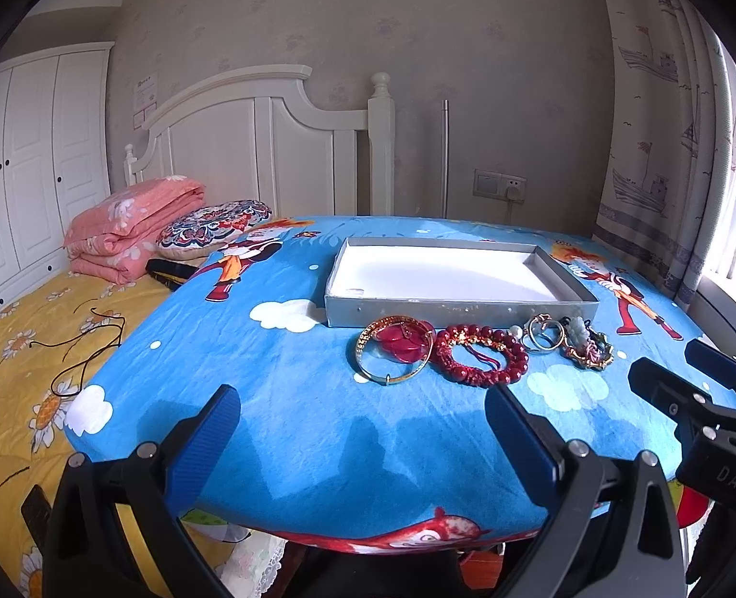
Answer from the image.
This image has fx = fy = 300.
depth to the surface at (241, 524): 0.123 m.
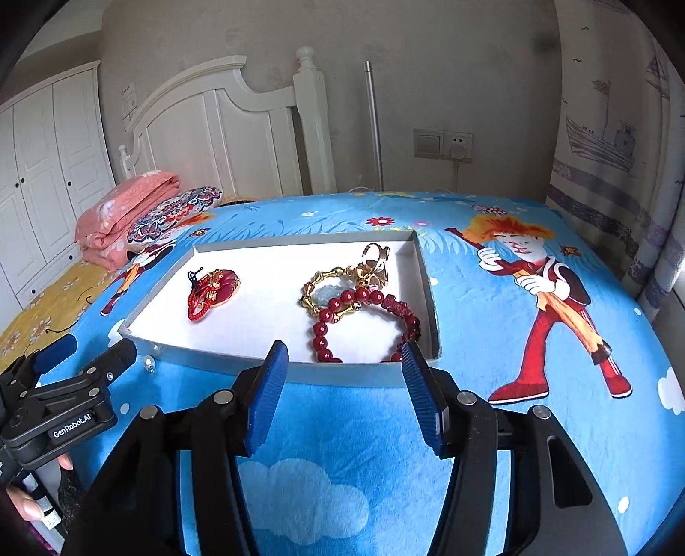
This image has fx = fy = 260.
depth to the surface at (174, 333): 0.233 m.
